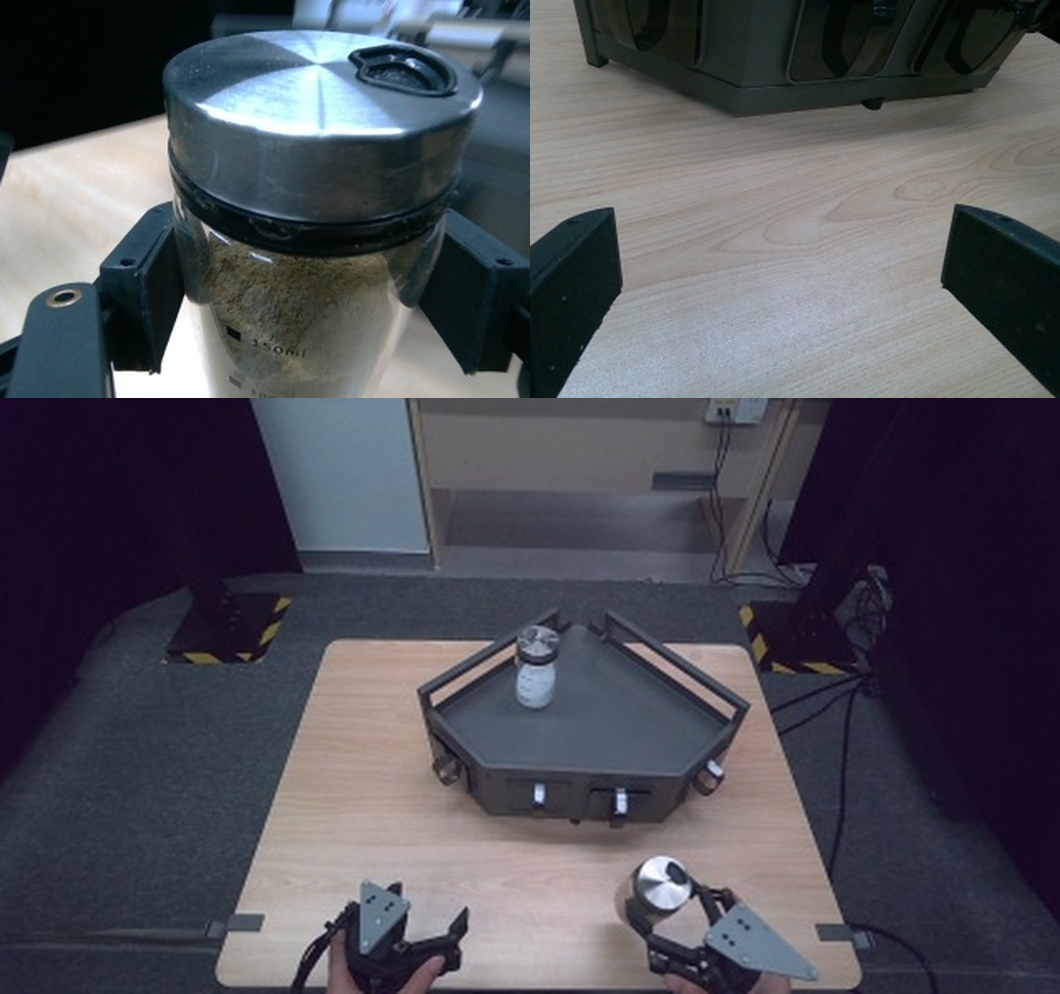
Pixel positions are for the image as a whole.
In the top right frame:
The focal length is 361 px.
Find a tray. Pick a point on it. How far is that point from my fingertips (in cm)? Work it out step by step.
Where the fingertips would meet: at (774, 223), depth ≈ 11.4 cm
Tray: at (790, 50), depth ≈ 21.5 cm
Forward = object depth - fingertip depth = 21.5 - 11.4 = 10.1 cm
Right of the fingertips ≈ 1.9 cm
Down from the fingertips ≈ -9.7 cm
Straight-line distance = √(forward² + right² + down²) = √(10.1² + 1.9² + (-9.7)²) = 14.1 cm
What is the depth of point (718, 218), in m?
0.190
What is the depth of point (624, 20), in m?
0.216
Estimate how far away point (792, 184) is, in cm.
21.3
